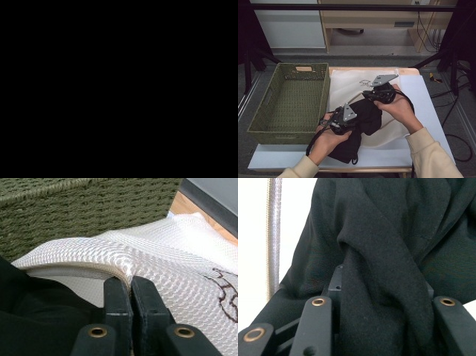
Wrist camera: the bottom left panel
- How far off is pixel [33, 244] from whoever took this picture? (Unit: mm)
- About 286 mm
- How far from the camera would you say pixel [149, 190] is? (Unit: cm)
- About 33.7 cm
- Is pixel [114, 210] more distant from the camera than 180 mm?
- Yes
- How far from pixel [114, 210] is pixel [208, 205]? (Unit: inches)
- About 53.2 in
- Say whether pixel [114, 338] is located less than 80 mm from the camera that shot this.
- Yes
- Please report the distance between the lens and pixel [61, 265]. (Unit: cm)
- About 15.7 cm
